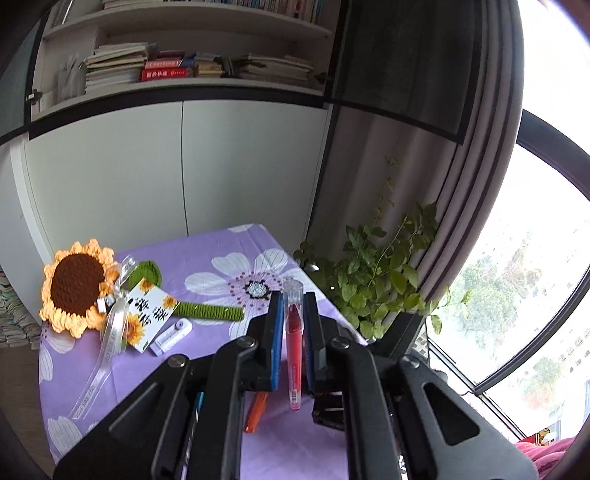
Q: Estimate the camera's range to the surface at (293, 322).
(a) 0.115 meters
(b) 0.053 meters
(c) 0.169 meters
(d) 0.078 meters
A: (a) 0.115 meters
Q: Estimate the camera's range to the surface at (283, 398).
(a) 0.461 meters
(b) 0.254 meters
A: (b) 0.254 meters
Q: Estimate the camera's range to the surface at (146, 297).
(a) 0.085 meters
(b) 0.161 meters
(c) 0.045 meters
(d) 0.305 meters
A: (d) 0.305 meters
